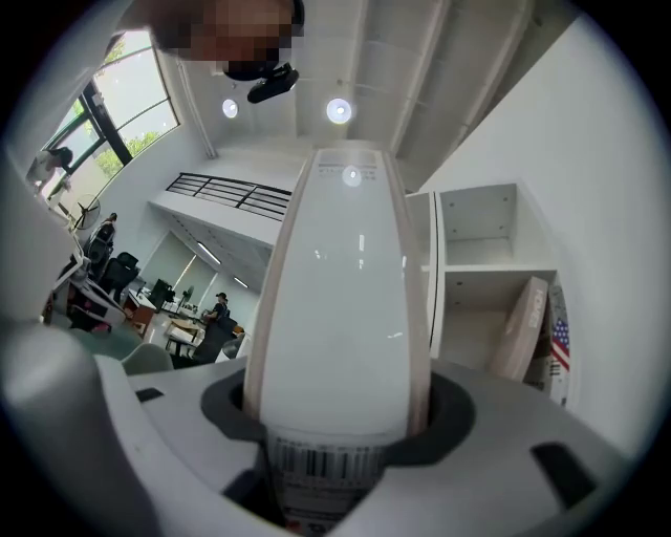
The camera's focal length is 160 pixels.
Input: How far does the spot at pixel [236, 389] lie from the point of view of this shot? Tell me briefly.
Output: Approximately 5.8 centimetres.
Input: What's the depth to the spot at pixel [468, 351]? Answer in a sentence.
Output: It's 36.9 centimetres away.
Input: Tell me which of the spot at pixel [317, 230] and the spot at pixel [336, 350] is more distant from the lens. Answer in a sentence.
Output: The farther one is the spot at pixel [317, 230].
Input: What's the camera depth reading for the spot at pixel [242, 164]? Answer in a sentence.
Output: I'd say 331.2 centimetres.
Input: The spot at pixel [240, 239] is it farther from camera than the spot at pixel [315, 340]? (Y/N)
Output: Y
